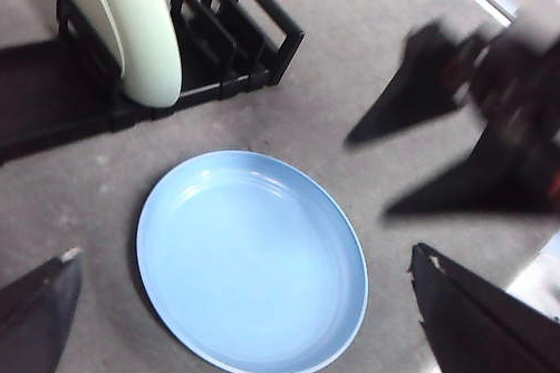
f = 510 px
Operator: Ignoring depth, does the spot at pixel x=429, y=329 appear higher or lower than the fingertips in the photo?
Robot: lower
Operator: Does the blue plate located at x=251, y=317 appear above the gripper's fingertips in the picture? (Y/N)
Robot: N
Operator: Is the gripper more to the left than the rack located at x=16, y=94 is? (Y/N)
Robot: N
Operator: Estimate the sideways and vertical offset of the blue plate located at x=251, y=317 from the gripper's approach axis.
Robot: right by 0.2 cm; down by 20.1 cm
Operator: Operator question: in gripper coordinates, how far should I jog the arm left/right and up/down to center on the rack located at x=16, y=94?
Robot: left by 20.9 cm; down by 5.1 cm
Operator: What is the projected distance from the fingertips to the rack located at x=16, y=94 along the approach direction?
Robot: 33.7 cm
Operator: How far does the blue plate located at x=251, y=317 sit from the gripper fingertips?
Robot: 29.9 cm
